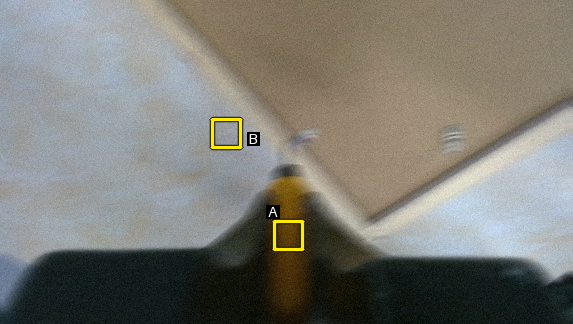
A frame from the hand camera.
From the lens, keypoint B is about 0.26 m away.
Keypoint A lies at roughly 0.10 m from the camera.
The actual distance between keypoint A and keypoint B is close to 0.17 m.
